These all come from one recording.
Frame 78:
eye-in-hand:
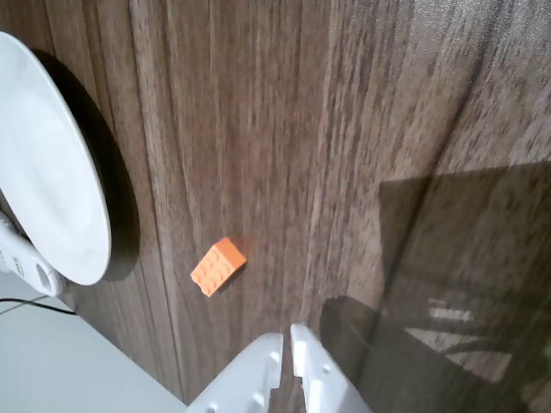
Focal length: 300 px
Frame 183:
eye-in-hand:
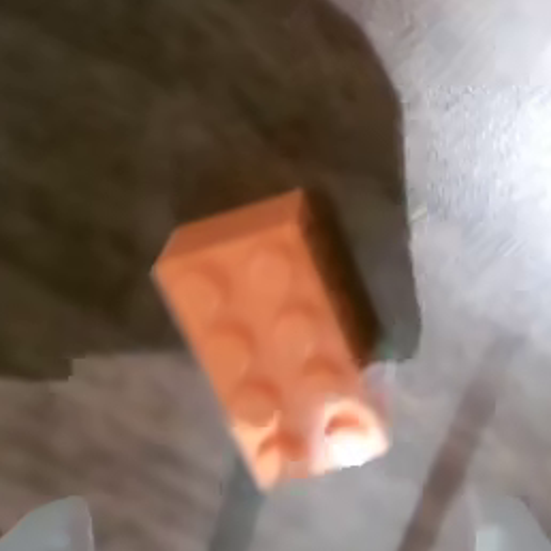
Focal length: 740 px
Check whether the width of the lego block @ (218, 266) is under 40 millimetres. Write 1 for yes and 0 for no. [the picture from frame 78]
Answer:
1
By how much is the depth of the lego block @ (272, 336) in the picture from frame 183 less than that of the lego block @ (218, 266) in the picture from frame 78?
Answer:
72 millimetres
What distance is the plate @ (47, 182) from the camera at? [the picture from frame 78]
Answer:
About 263 millimetres
